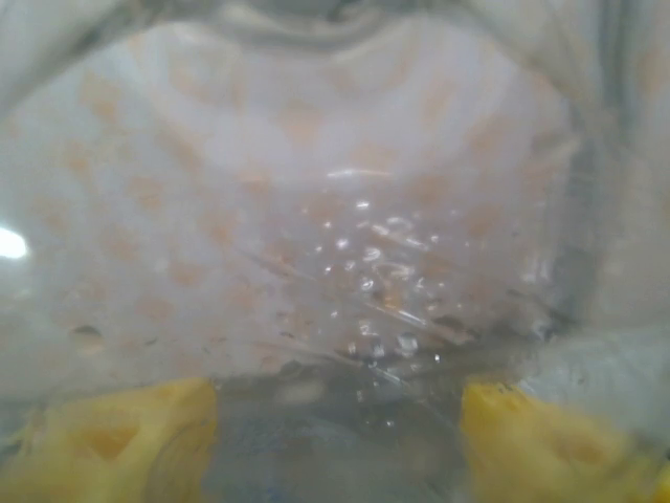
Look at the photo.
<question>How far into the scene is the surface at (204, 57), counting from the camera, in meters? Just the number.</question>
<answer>0.445</answer>
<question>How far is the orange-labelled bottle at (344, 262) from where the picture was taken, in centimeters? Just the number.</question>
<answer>59.2</answer>
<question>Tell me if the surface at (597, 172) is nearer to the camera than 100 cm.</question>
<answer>yes</answer>
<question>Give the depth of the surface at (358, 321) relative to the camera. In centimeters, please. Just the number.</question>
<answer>65.0</answer>
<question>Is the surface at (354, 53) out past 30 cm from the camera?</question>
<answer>yes</answer>
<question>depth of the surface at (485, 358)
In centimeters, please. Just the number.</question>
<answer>64.6</answer>
